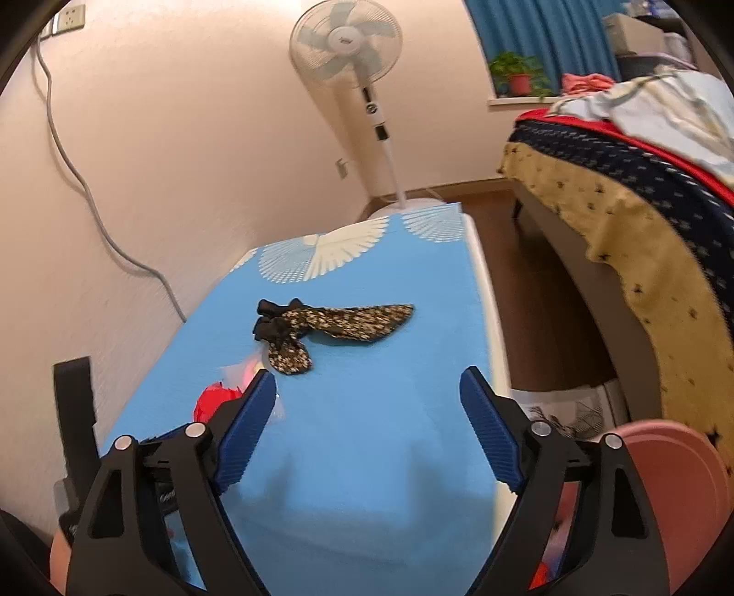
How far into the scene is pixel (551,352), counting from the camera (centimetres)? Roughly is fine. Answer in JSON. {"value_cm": 53}
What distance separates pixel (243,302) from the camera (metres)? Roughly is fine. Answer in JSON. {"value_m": 0.41}
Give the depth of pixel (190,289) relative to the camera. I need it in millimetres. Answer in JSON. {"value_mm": 434}
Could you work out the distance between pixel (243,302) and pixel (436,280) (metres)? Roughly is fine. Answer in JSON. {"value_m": 0.29}
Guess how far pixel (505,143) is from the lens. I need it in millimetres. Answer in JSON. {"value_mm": 1125}
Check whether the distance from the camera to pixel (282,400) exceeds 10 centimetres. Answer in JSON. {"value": true}
